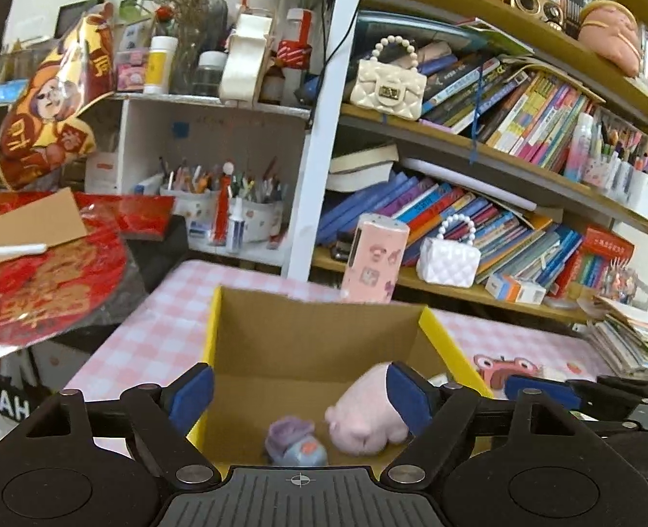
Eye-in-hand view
Q1. Work out how far the spot at <114, 214> is from the camera's viewpoint.
A1. 58.9 cm

Q2. The spot at <87, 343> is how far from the camera?
A2. 38.6 cm

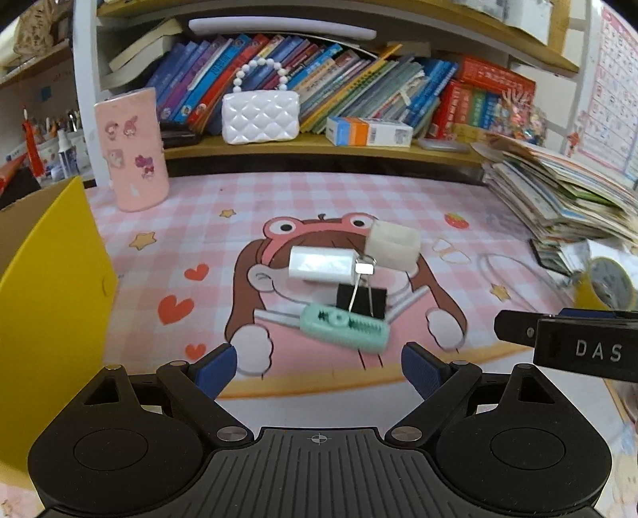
Q3. Work out how far the spot at <339, 405> is from the camera's viewpoint.
A3. 18.2 cm

Q4. The spot at <568, 214> is how far from the camera?
A4. 29.0 cm

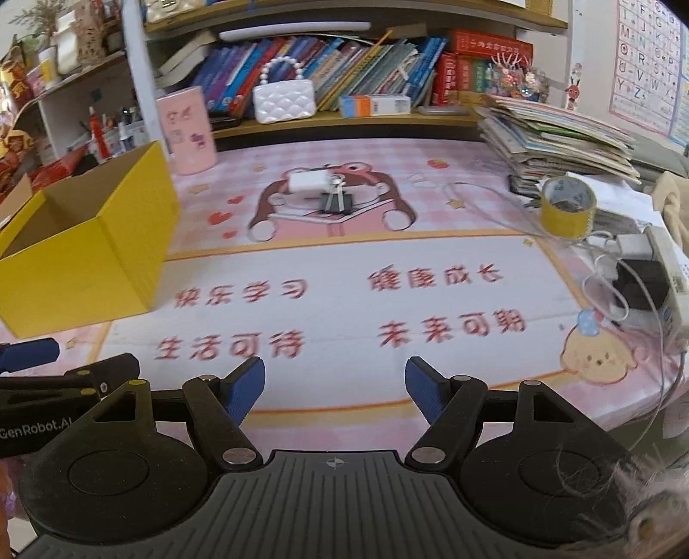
Q5. Work out how far the spot at <532, 358> is from the camera's viewpoint.
A5. 22.4 cm

Q6. The spot at <479, 523> is how far from the camera?
A6. 3.7 cm

